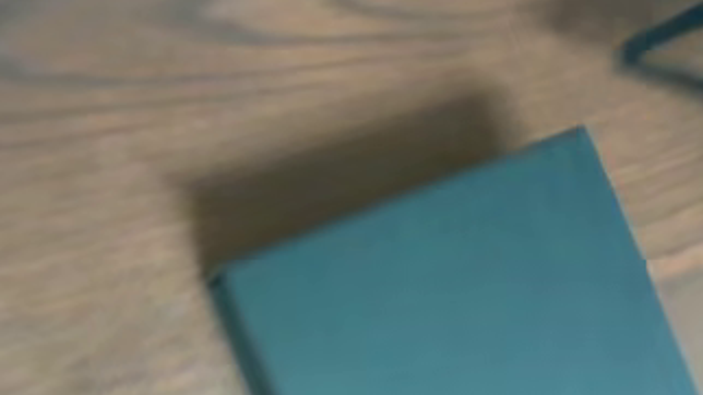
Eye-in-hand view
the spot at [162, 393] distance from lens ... 0.36 m.
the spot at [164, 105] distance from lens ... 0.39 m.
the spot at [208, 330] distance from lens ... 0.37 m.
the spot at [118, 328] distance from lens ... 0.36 m.
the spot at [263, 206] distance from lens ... 0.39 m.
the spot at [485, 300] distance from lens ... 0.33 m.
